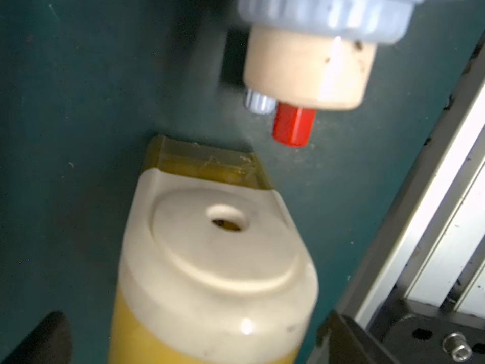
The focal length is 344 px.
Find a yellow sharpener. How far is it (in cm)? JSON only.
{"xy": [207, 309], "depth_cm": 6.4}
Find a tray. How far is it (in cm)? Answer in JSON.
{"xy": [202, 161], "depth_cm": 12.0}
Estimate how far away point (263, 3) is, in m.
0.062
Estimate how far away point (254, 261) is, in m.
0.073
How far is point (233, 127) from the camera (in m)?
0.142
